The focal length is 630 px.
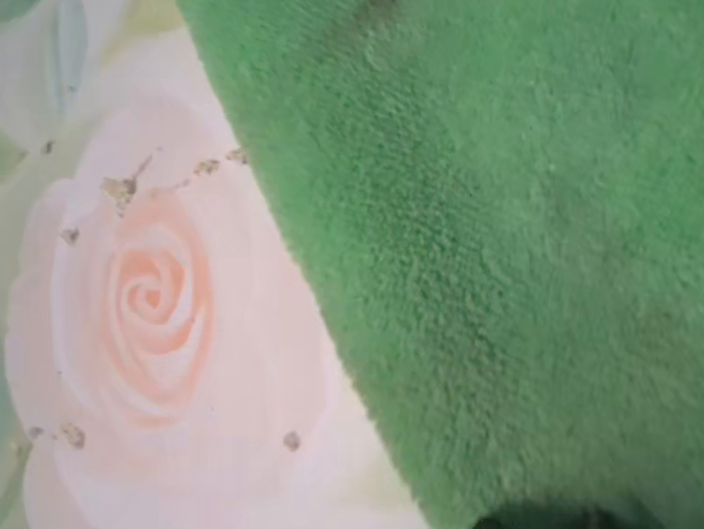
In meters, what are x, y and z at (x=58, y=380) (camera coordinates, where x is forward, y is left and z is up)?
(0.191, 0.070, -0.025)

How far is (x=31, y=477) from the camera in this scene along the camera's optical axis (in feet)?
0.643

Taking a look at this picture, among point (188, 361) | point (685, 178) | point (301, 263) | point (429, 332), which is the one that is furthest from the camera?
point (188, 361)

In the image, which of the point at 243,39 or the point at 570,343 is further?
the point at 243,39

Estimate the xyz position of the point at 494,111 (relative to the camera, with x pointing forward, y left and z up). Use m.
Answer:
(0.100, -0.023, 0.023)

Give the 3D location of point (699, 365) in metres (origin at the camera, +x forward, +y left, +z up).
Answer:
(0.079, -0.047, -0.013)

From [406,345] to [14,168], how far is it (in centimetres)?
14.9

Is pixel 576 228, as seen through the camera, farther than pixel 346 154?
No

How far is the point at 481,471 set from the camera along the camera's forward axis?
0.100 metres

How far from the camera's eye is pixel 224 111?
146mm

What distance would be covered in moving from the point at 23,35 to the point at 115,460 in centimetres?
12.0

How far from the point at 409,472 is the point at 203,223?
0.252ft

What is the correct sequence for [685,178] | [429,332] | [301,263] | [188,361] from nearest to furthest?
1. [685,178]
2. [429,332]
3. [301,263]
4. [188,361]

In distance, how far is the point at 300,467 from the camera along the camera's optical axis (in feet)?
0.455

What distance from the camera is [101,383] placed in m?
0.180

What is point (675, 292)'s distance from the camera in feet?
0.268

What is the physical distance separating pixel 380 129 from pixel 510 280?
3.6 cm

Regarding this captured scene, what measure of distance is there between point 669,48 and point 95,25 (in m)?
0.160

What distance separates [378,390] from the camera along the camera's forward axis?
0.377 ft

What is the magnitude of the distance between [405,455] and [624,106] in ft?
0.211

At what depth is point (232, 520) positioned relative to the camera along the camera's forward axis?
0.150 metres

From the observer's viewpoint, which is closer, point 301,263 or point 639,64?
point 639,64

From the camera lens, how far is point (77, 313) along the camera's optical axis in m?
0.187
